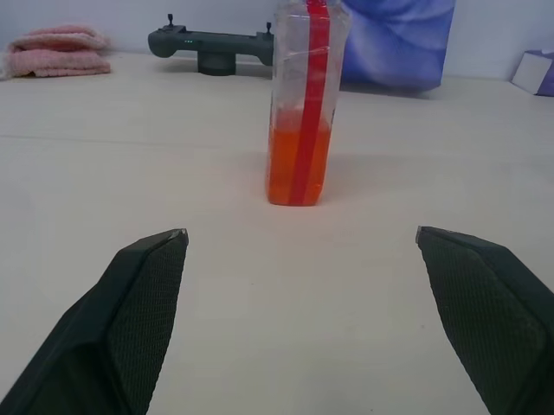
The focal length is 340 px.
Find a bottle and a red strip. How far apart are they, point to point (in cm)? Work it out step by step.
Bottle: pixel (312, 28), depth ≈ 20.2 cm
Red strip: pixel (306, 137), depth ≈ 23.5 cm
Offset across the image ≈ 5.9 cm
Depth offset = 23.5 - 20.2 = 3.3 cm
Total distance = sqrt(offset across the image^2 + depth offset^2) = sqrt(5.9^2 + 3.3^2) = 6.8 cm
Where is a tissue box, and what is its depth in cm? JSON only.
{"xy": [533, 77], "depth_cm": 60.9}
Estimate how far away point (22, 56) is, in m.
0.466
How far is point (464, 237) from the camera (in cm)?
8.5
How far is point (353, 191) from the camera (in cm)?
29.0
